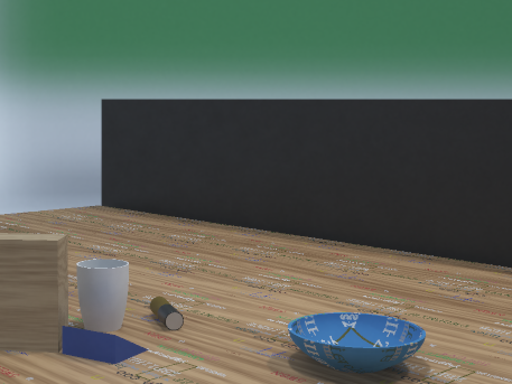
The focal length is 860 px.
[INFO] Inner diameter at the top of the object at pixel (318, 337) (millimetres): 104
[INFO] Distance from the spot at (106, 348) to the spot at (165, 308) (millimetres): 124
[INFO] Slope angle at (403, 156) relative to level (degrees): 90
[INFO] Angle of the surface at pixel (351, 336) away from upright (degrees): 52
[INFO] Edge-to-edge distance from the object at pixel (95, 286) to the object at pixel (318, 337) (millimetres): 164
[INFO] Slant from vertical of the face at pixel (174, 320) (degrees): 0
